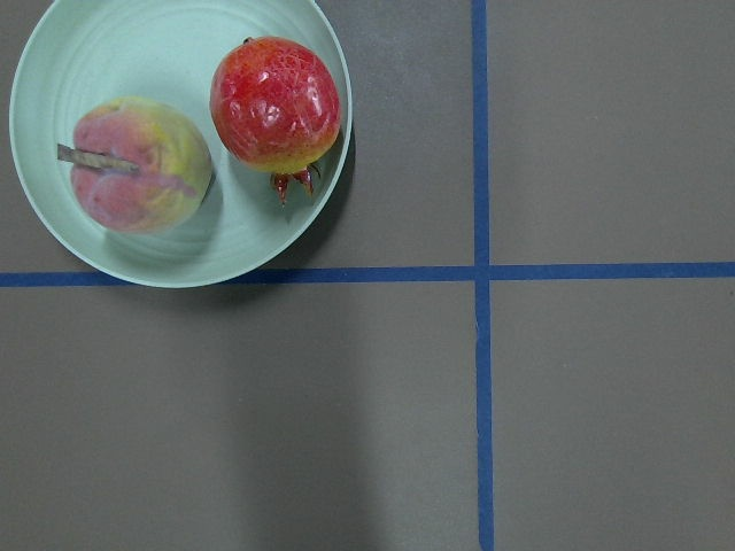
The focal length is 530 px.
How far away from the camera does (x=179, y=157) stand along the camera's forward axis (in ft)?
1.018

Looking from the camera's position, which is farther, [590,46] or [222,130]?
[590,46]

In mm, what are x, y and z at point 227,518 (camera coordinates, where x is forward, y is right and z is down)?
(366, -97, 170)

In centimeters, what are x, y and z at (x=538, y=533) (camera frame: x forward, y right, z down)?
(35.5, 11.4, 17.5)

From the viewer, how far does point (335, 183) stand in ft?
1.107

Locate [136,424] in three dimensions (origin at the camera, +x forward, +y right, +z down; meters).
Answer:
(0.371, -0.162, 0.106)

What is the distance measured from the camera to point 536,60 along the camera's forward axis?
0.360m

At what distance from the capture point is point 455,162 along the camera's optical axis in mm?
362

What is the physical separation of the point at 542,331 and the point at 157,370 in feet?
0.874

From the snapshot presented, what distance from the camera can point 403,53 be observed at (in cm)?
36.5

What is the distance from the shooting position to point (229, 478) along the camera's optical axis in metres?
0.367

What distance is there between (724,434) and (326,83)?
1.122 feet

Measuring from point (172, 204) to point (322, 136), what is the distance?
0.097 meters

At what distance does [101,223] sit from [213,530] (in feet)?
0.725

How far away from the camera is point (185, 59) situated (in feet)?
1.211

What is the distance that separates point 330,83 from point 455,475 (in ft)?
0.874

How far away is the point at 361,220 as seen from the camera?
364mm

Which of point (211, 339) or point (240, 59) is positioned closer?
point (240, 59)

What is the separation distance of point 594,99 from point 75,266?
14.89 inches

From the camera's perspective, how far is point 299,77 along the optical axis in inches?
11.70

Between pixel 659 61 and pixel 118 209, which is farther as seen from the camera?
pixel 659 61
